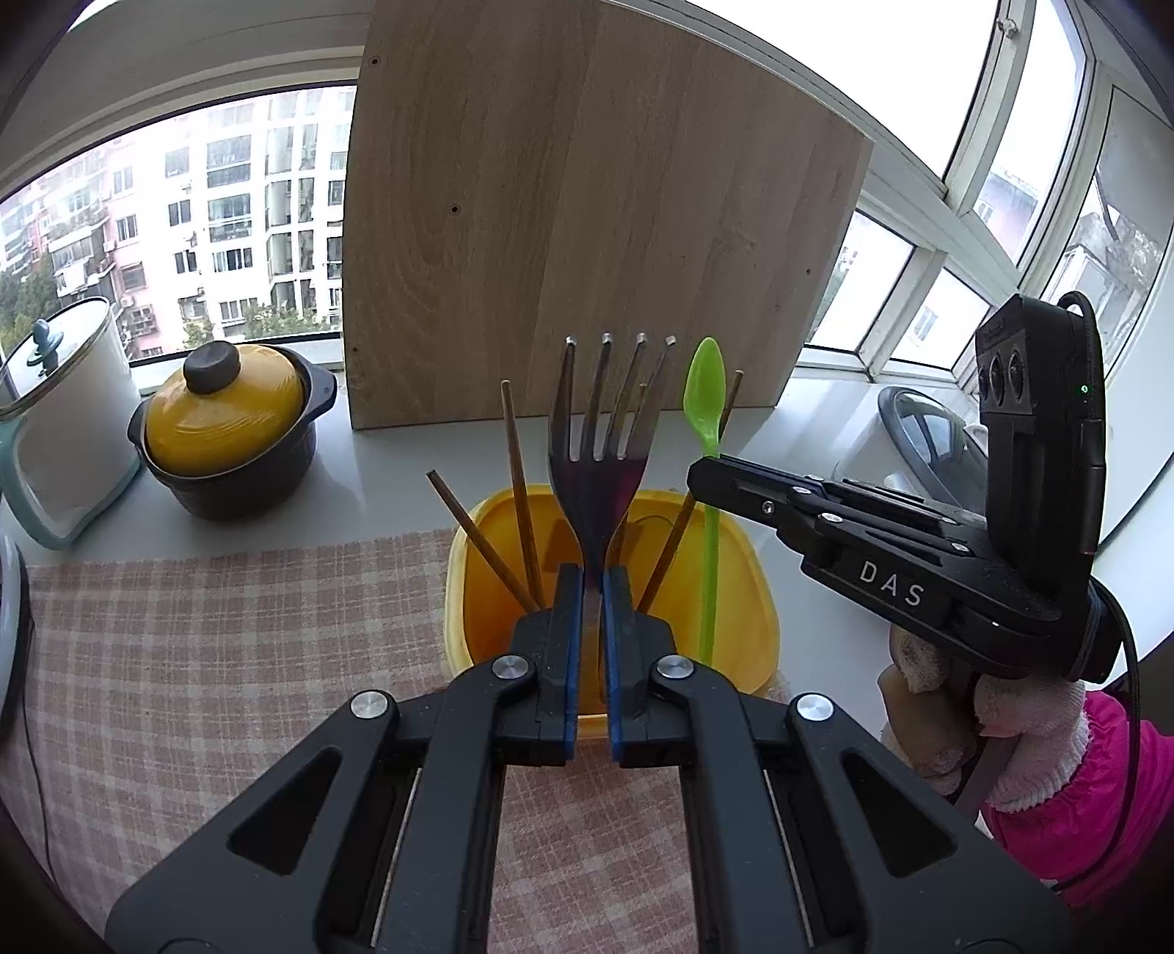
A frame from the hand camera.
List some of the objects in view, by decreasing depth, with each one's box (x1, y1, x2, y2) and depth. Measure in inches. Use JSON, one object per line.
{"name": "wooden board", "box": [343, 0, 870, 429], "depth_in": 12.0}
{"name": "black pot", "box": [128, 345, 338, 520], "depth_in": 10.4}
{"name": "wooden chopstick", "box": [637, 370, 744, 613], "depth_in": 9.2}
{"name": "yellow plastic container", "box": [444, 485, 779, 738], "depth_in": 8.1}
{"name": "wooden chopstick", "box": [500, 379, 544, 607], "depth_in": 8.0}

